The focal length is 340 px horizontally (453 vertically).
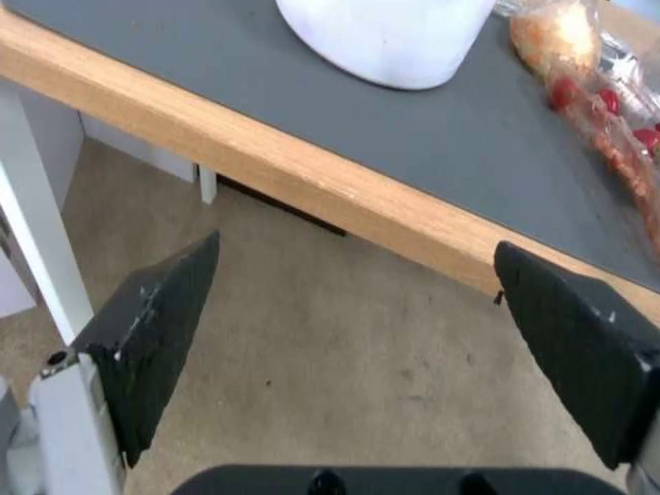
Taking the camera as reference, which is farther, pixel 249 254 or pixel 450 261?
pixel 249 254

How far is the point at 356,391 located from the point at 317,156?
737 mm

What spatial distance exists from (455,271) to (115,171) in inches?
45.35

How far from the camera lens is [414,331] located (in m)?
1.020

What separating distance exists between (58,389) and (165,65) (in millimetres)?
213

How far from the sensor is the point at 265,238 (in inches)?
41.87

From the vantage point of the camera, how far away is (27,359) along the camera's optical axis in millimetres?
740

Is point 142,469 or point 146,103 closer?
point 146,103

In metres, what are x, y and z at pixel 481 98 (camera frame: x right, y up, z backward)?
(0.142, 0.106, -0.317)

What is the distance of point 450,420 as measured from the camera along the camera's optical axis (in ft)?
2.975

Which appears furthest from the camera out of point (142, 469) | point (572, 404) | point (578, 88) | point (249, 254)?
point (249, 254)

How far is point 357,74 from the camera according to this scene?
275 mm

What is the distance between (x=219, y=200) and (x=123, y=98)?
2.995ft

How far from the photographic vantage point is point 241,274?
978 mm

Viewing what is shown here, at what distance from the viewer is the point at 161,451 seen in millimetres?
717

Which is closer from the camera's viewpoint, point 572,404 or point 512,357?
point 572,404

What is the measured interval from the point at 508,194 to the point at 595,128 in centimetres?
10.9

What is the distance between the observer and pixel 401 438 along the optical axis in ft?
2.794

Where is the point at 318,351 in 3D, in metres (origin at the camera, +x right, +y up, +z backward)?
(-0.033, -0.212, -0.912)

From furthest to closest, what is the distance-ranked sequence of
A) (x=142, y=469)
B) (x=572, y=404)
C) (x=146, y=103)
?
1. (x=142, y=469)
2. (x=146, y=103)
3. (x=572, y=404)

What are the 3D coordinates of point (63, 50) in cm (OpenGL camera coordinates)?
(-17.6, 9.8, -21.9)

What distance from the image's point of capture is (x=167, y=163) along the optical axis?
3.585ft

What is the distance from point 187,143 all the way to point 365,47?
0.465 ft
